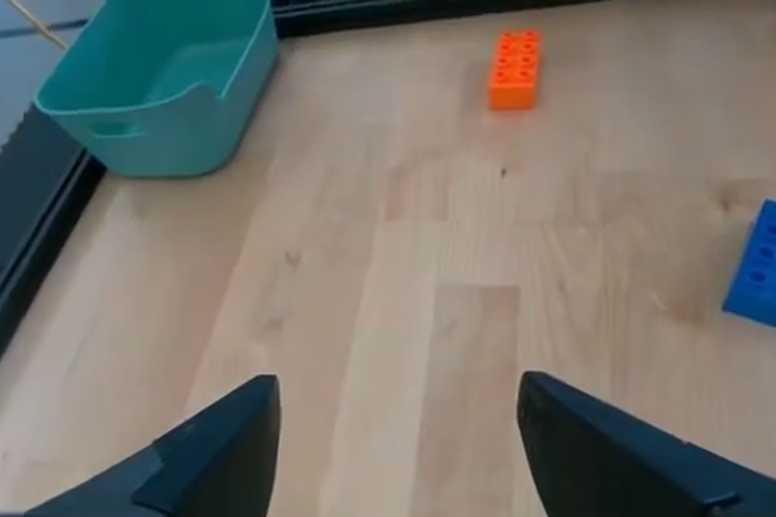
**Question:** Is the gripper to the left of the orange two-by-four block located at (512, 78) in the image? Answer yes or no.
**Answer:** Yes

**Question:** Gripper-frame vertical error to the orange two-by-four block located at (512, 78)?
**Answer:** 0.078 m up

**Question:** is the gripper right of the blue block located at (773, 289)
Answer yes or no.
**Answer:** No

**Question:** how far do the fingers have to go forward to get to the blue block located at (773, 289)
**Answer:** 0.154 m

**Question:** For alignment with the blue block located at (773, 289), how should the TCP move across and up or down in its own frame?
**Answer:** 0.192 m right, then 0.024 m down

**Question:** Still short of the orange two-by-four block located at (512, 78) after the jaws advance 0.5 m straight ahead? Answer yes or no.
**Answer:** No

